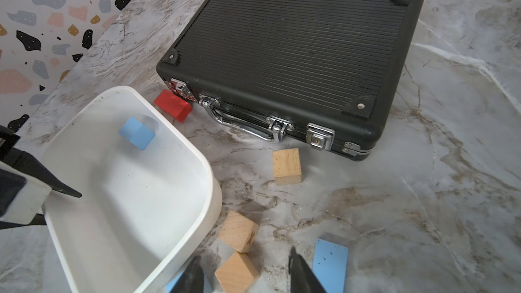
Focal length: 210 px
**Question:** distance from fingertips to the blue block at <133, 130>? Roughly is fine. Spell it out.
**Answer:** Two hundred fifty-eight millimetres

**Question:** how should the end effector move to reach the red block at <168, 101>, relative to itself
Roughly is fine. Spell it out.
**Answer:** One hundred twenty-seven millimetres left, three millimetres up, two hundred sixty-one millimetres forward

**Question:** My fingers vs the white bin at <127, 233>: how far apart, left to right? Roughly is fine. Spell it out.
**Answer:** One hundred fifty-four millimetres left

